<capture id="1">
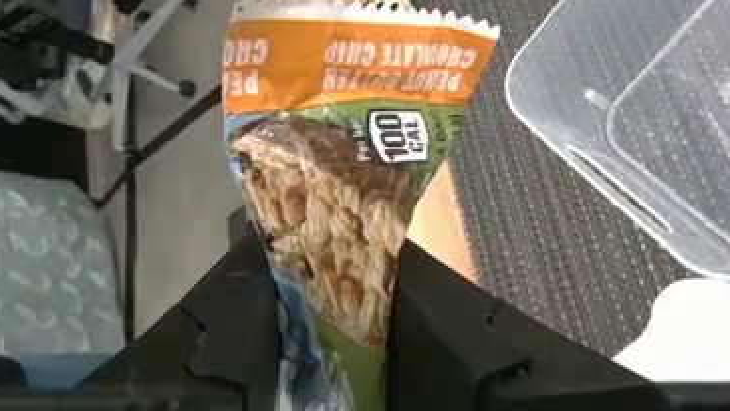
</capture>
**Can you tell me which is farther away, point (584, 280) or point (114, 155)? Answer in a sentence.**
Comparing point (584, 280) with point (114, 155), the object at greater depth is point (114, 155).

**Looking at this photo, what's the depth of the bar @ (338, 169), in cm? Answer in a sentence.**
The distance from the camera to the bar @ (338, 169) is 8.7 centimeters.

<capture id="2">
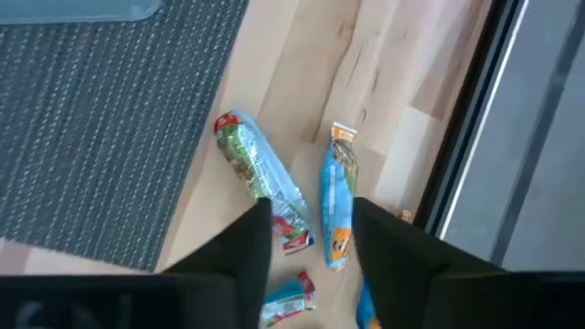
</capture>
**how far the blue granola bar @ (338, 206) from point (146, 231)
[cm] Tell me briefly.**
Straight-line distance, the blue granola bar @ (338, 206) to point (146, 231): 16.4 centimeters.

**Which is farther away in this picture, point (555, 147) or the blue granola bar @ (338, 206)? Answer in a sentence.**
Given point (555, 147) and the blue granola bar @ (338, 206), the farther one from the lens is point (555, 147).

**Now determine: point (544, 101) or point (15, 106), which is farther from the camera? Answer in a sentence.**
Of point (544, 101) and point (15, 106), the one farther from the camera is point (544, 101).

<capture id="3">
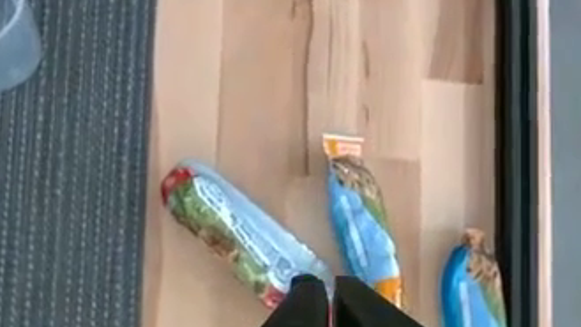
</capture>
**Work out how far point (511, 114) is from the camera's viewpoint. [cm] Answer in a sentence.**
The z-distance from the camera to point (511, 114) is 37.4 centimeters.

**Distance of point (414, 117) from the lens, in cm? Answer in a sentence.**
Along the camera's viewing axis, point (414, 117) is 37.8 centimeters out.

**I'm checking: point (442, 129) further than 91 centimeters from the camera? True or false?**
false

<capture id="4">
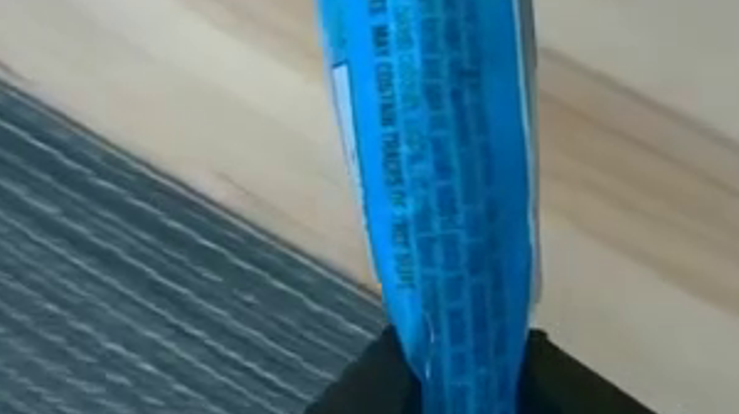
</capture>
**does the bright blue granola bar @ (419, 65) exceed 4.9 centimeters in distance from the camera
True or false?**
true

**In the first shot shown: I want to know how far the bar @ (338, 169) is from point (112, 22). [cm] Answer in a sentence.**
Going straight from the bar @ (338, 169) to point (112, 22) covers 312.3 centimeters.

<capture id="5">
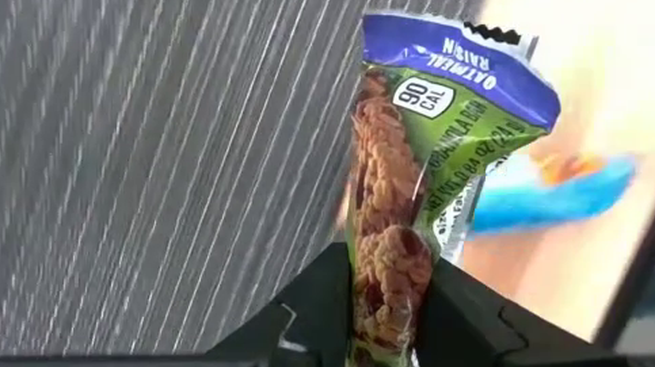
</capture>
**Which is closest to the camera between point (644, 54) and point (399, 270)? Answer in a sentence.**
Of point (399, 270) and point (644, 54), the one nearer the lens is point (399, 270).

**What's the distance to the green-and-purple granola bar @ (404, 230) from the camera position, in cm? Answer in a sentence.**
The distance from the camera to the green-and-purple granola bar @ (404, 230) is 7.5 centimeters.

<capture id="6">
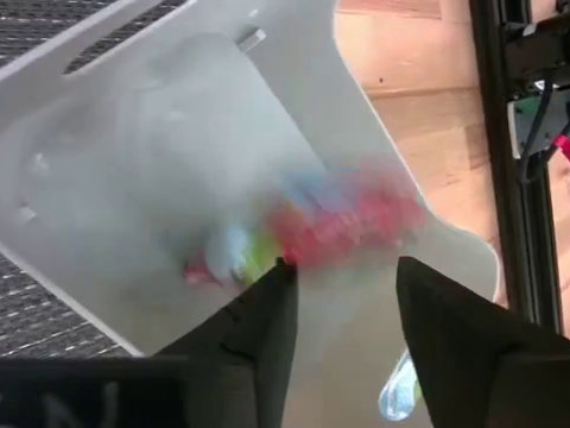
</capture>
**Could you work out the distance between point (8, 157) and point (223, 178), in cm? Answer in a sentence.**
Between point (8, 157) and point (223, 178), the distance is 8.7 centimeters.

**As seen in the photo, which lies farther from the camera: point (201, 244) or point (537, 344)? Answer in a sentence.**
Of the two, point (201, 244) and point (537, 344), the farther is point (201, 244).

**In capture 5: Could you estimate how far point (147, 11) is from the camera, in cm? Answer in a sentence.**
The range from the camera to point (147, 11) is 13.8 centimeters.

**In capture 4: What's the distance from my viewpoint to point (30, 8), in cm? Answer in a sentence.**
The depth of point (30, 8) is 19.5 centimeters.

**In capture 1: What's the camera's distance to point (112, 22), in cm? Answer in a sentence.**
The estimated depth of point (112, 22) from the camera is 285.0 centimeters.

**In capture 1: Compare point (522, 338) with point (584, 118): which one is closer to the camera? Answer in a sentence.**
From the camera's viewpoint, the closer of point (522, 338) and point (584, 118) is point (522, 338).

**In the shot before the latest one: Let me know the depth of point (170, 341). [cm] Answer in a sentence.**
The depth of point (170, 341) is 16.5 centimeters.

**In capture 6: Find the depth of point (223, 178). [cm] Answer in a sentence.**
The scene depth at point (223, 178) is 20.1 centimeters.

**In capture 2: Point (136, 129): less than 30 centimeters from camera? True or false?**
true

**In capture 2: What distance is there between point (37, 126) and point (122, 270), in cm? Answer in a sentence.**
The real-world distance between point (37, 126) and point (122, 270) is approximately 13.2 centimeters.

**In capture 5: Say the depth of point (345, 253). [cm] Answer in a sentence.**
Looking through the camera, point (345, 253) is about 9.6 centimeters away.

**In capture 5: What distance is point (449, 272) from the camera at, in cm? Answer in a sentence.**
The distance between the lens and point (449, 272) is 8.5 centimeters.

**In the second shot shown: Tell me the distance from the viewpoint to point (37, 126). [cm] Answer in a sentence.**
The distance from the camera to point (37, 126) is 22.7 centimeters.

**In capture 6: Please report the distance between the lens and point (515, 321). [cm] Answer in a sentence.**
The scene depth at point (515, 321) is 6.6 centimeters.

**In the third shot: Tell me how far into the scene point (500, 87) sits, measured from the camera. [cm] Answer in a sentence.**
The camera's distance to point (500, 87) comes out to 39.4 centimeters.

